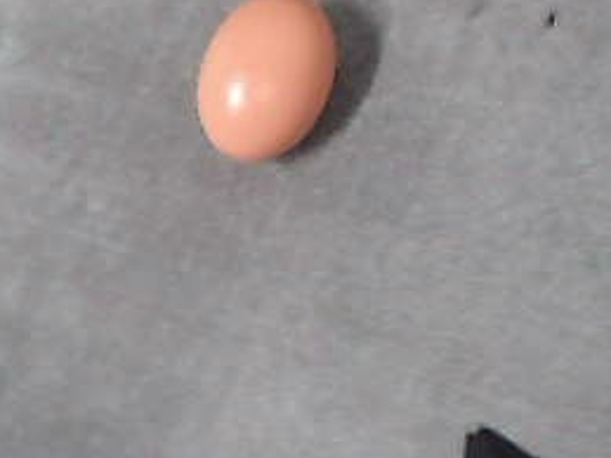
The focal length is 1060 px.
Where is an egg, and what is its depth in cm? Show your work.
Pixel: (270, 60)
Endpoints: (207, 55), (328, 95)
Apparent span = √((328 - 207)² + (95 - 55)²) = 127 px
Physical span ≈ 4.1 cm
Depth = focal length · physical span / apparent span = 1060 · 4.1 / 127 = 34.2 cm
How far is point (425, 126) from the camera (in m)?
0.34
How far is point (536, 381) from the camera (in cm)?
30.2
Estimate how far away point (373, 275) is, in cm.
33.4
